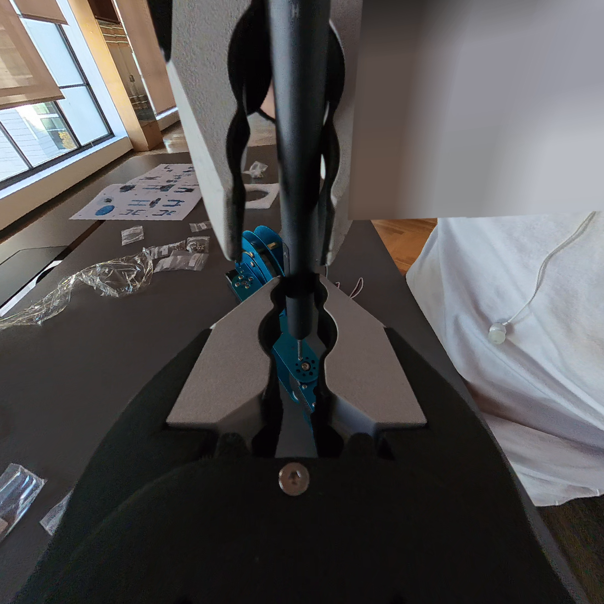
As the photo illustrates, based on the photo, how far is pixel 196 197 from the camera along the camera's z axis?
63.3cm

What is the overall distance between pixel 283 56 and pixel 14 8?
6430 mm

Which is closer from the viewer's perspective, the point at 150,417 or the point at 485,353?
the point at 150,417

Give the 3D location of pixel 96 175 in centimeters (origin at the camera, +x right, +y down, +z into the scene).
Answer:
(-362.1, -222.5, 446.3)

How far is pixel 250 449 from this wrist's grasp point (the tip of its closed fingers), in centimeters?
15.3

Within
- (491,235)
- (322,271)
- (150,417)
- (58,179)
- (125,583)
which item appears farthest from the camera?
(58,179)

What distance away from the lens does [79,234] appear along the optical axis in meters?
0.535

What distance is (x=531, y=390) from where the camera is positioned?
0.739 feet

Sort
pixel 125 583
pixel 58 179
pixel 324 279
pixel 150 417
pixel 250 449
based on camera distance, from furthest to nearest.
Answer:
pixel 58 179 > pixel 250 449 > pixel 324 279 > pixel 150 417 > pixel 125 583

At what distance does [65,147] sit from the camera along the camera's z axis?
165.37 inches

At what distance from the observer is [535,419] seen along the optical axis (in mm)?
234

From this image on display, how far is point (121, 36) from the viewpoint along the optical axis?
16.091 feet

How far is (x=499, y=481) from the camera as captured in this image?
0.053 m

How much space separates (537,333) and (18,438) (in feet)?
1.549

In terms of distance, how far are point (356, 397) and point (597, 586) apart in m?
1.381

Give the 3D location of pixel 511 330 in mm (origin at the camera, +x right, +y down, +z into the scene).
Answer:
(190, 26, 231)

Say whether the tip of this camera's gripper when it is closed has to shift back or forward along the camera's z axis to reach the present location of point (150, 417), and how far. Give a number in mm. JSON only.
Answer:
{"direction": "back", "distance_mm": 87}

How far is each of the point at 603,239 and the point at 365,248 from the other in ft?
0.930

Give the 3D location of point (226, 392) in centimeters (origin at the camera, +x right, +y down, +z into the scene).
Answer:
(-2.1, 2.6, 7.2)

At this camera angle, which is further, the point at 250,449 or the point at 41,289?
the point at 41,289

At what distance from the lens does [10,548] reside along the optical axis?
0.181 metres

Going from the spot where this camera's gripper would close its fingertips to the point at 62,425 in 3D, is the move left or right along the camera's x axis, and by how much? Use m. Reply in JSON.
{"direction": "left", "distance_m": 0.229}

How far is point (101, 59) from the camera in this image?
4557 mm

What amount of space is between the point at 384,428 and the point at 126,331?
0.360m

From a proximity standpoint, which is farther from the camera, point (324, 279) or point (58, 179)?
point (58, 179)

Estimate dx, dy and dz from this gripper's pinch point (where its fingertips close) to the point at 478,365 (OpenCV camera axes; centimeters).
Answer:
(17.6, 7.8, 9.9)
